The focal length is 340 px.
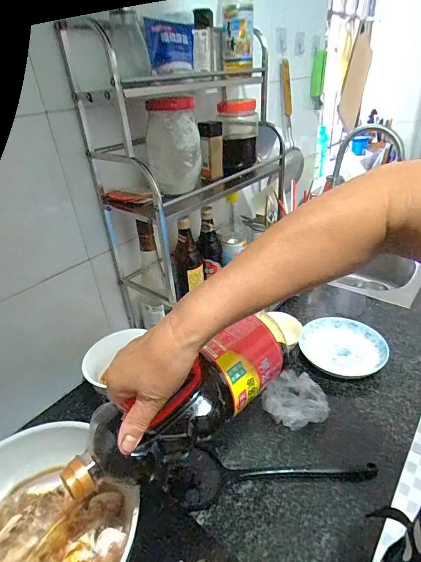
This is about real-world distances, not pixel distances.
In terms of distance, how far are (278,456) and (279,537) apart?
0.377 feet

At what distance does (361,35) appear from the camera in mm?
1247

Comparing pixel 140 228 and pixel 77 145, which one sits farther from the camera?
pixel 140 228

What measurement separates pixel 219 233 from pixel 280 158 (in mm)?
233

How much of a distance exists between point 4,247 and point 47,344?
20.5 centimetres

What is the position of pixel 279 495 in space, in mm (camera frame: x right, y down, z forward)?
(102, 317, 501)

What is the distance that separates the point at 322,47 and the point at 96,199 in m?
0.87

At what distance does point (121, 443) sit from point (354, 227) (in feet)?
0.91

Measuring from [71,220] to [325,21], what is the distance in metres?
1.22

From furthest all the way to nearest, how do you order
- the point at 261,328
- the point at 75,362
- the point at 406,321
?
the point at 406,321 > the point at 75,362 > the point at 261,328

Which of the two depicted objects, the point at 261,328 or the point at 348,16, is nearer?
the point at 261,328

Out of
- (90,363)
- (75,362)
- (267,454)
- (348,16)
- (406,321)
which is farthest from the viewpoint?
(348,16)

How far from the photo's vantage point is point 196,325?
285 mm

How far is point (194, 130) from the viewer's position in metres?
0.59

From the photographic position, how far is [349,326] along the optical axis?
2.554 ft

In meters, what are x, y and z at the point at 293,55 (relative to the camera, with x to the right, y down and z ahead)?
(0.258, -0.696, 1.045)

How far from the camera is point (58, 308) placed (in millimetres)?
664

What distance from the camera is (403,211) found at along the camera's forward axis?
27.0 cm

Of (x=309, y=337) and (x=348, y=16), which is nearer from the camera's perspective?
(x=309, y=337)

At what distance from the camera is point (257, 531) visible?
465 millimetres

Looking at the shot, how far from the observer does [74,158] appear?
580mm

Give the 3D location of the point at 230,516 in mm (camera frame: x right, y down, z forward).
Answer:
(28, 334, 479)

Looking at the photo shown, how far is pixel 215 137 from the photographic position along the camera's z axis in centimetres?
67.0
